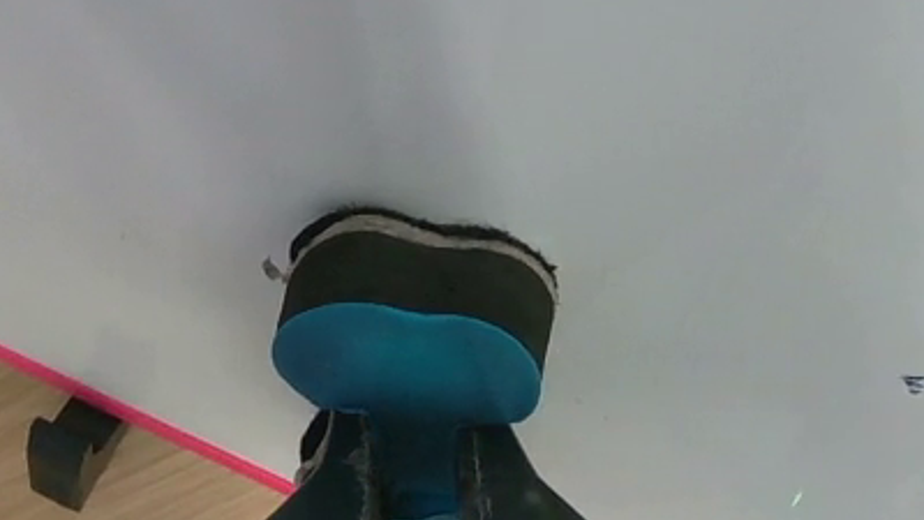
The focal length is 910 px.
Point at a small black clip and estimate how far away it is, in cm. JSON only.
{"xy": [72, 454], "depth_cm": 20.2}
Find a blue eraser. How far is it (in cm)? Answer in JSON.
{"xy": [407, 340], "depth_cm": 11.6}
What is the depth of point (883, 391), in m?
0.15
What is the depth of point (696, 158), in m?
0.12
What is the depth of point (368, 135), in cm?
12.6
